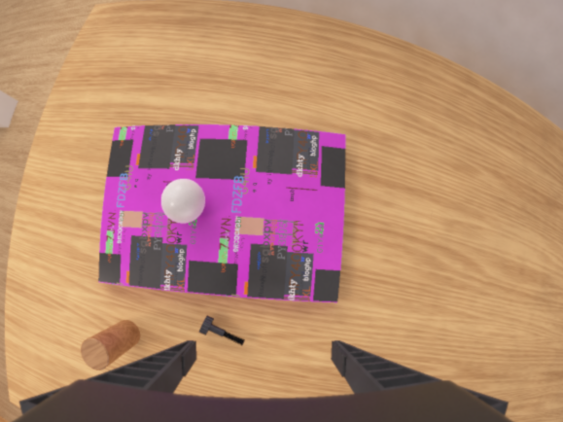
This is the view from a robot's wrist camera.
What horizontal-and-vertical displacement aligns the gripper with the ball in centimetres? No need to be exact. You'd go 7 cm to the left and 10 cm up.
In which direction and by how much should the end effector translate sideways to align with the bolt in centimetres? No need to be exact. Roughly 4 cm to the left.
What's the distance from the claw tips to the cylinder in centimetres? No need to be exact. Around 16 cm to the cylinder.
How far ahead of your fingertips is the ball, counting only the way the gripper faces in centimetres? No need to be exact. Something like 8 cm.
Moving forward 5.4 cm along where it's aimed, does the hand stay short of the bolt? yes
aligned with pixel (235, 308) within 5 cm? yes
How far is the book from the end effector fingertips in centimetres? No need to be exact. It's 15 cm.
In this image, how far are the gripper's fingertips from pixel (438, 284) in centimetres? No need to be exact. Pixel (438, 284) is 24 cm away.
